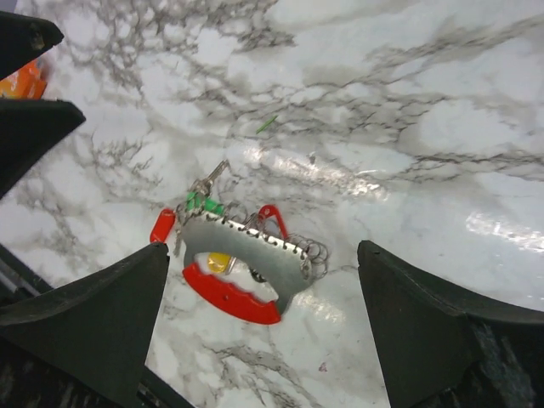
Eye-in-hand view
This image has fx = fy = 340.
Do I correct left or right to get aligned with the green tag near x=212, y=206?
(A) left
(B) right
A
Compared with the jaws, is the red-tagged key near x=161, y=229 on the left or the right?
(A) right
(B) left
B
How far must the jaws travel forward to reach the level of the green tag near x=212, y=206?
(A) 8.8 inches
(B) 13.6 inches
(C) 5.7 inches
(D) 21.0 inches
C
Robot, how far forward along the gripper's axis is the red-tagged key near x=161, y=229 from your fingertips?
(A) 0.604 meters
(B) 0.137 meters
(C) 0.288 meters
B
